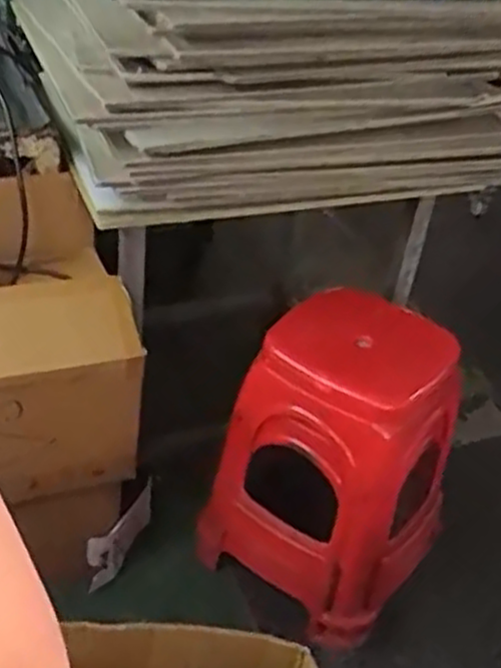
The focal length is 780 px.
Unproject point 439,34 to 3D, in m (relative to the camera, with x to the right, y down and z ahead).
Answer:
(0.301, -0.480, 1.276)

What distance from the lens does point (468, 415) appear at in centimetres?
204.0

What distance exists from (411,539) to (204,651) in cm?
53.4

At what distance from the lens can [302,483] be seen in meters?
1.304

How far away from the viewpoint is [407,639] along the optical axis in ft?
4.744

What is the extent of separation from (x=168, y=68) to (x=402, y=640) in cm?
106.8

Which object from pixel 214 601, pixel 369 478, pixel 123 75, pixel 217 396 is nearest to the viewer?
pixel 123 75

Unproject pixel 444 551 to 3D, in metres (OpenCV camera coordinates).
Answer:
(0.398, 0.448, 1.635)

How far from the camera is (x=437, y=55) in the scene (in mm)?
1298

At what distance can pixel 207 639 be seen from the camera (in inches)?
39.65

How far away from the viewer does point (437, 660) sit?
1416mm

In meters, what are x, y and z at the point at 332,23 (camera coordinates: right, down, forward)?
(0.128, -0.489, 1.245)

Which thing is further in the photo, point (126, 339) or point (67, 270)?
point (67, 270)

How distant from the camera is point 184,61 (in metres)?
1.104

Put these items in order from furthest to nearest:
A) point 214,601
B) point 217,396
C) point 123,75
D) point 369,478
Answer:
point 217,396
point 214,601
point 369,478
point 123,75

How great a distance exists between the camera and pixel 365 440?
122.1cm

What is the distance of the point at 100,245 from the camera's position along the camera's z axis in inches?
54.42

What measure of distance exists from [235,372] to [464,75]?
3.058ft

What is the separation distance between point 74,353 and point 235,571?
23.12 inches

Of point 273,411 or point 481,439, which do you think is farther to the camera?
point 481,439

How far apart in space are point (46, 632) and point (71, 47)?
3.554ft

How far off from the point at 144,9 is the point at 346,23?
0.341m

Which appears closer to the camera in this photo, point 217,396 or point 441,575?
point 441,575
